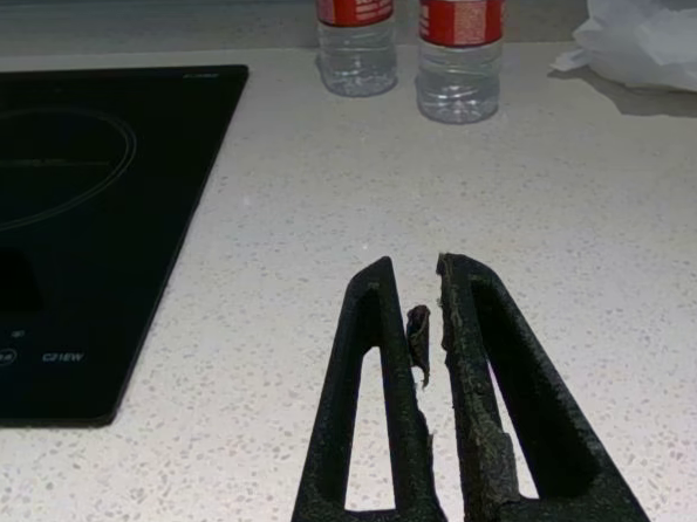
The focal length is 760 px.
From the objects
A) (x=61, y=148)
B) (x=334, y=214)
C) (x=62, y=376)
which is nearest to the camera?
(x=62, y=376)

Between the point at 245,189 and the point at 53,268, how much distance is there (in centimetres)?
13.7

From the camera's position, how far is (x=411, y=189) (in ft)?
1.670

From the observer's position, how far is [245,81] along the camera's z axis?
664 millimetres

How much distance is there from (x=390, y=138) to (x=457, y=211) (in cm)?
11.2

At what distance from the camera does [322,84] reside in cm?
65.6

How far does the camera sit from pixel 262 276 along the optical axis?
43.6 centimetres

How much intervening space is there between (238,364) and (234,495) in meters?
0.080

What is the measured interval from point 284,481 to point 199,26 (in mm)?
527

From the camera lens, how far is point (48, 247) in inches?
18.34

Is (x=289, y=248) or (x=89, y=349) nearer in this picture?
(x=89, y=349)

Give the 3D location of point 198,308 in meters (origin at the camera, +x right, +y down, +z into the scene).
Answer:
(-0.083, 0.027, 0.417)

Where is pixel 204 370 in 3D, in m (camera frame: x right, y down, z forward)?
(-0.072, 0.055, 0.376)

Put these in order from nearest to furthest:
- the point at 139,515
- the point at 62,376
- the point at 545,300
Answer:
the point at 139,515, the point at 62,376, the point at 545,300

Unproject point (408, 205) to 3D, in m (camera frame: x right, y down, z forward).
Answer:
(0.038, -0.035, 0.492)

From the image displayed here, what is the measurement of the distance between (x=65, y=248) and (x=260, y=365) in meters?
0.167

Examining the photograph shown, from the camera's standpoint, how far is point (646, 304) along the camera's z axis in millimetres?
398

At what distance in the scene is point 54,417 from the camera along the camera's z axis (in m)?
0.349

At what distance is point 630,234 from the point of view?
45.1 centimetres

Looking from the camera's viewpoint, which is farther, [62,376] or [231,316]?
[231,316]

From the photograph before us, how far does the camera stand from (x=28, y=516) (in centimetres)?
31.2

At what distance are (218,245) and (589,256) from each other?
222 millimetres

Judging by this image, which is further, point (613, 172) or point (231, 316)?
point (613, 172)
